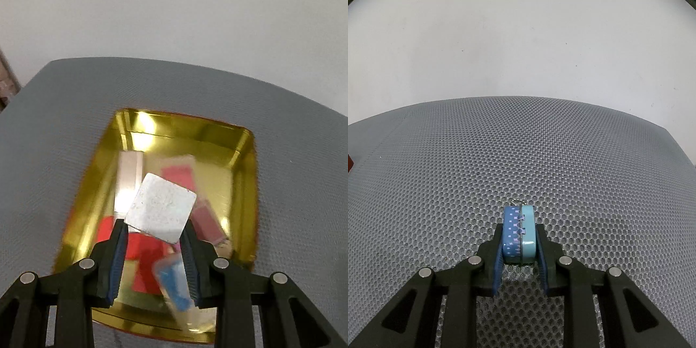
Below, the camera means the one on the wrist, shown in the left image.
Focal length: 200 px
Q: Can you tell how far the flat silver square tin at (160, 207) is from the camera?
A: It's about 4.1 inches away.
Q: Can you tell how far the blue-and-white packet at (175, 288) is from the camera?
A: It's about 6.0 inches away.
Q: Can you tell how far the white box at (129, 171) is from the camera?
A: It's about 7.5 inches away.
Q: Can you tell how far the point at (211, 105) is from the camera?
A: It's about 11.9 inches away.
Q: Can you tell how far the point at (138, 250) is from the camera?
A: It's about 7.8 inches away.
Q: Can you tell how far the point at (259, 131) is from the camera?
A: It's about 11.0 inches away.
